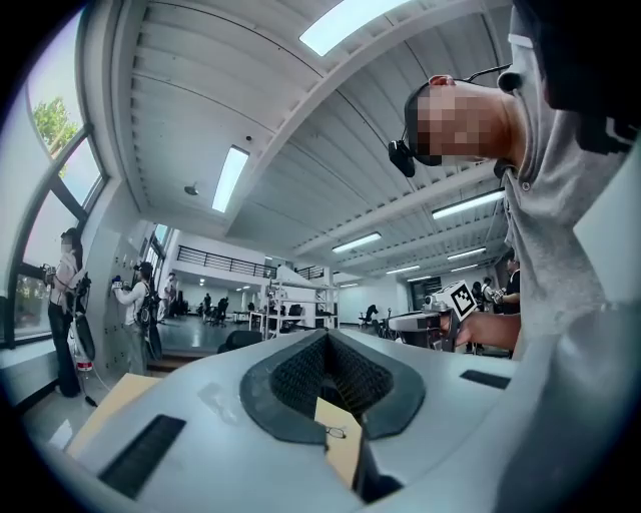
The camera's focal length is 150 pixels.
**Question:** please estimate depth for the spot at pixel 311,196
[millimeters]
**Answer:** 2253 millimeters.

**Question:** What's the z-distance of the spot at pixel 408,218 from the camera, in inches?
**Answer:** 108.4 inches.

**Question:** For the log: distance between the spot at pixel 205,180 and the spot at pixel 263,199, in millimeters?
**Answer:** 934 millimeters.

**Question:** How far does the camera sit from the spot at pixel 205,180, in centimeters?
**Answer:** 172.1 centimeters.

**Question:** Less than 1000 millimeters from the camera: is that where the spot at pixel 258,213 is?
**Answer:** No.

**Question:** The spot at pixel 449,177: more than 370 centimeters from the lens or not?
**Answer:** No.

